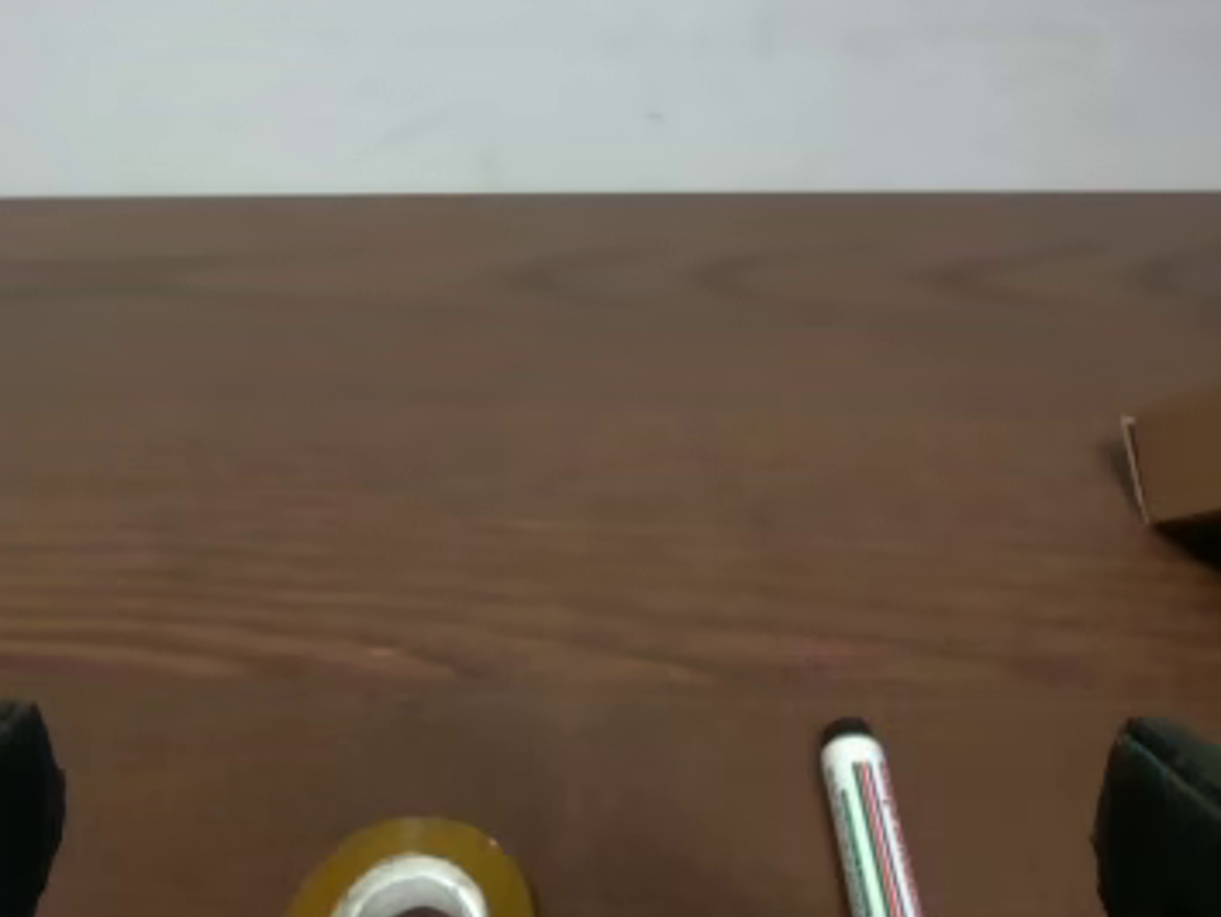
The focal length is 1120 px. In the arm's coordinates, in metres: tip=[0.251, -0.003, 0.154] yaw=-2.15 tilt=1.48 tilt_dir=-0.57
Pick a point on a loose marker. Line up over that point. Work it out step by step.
Loose marker: pixel (870, 863)
Going straight down, the gripper lands: below the image
Offset right in the image ≈ 0.066 m
Offset up in the image ≈ 0.095 m
Image right, in the arm's axes = (cos(yaw), sin(yaw)) = (cos(-2.15), sin(-2.15)) = (-0.547, -0.837)
Image up, in the arm's axes = (-sin(yaw), cos(yaw)) = (0.837, -0.547)
Move = offset right × image right + offset up × image up = 0.066 × (-0.547, -0.837) + 0.095 × (0.837, -0.547) = (0.043, -0.107) m
Target = tip + move = (0.251, -0.003) + (0.043, -0.107) = (0.294, -0.110) m
Distance to move = √(0.043² + (-0.107)²) = 0.115 m
Lined up already (within 0.02 m)? 0.115 ≥ 0.02, so no
